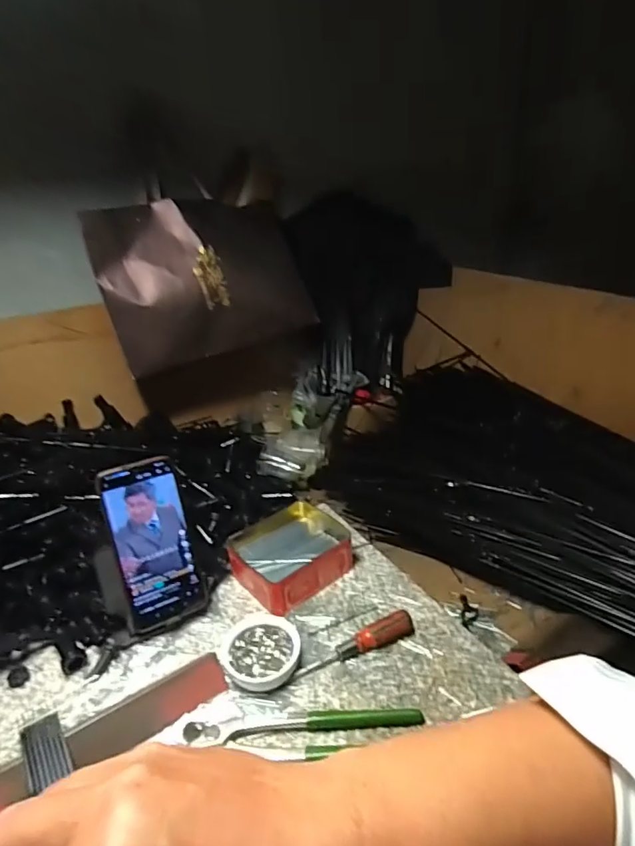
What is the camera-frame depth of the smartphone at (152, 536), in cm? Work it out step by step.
Opposite edges: (129, 464), (172, 626)
Real span across the view ≈ 17.2 cm
Apparent span = √((172 - 129)² + (626 - 464)²) = 168 px
Focal length ≈ 510 px
Distance from the camera = focal length · real span / apparent span = 510 · 17.2 / 168 = 52.2 cm
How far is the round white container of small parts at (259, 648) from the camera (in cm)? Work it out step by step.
Opposite edges: (217, 654), (301, 654)
Real span across the view ≈ 8.1 cm
Apparent span = 301 - 217 = 84 px
Distance from the camera = focal length · real span / apparent span = 510 · 8.1 / 84 = 49.2 cm
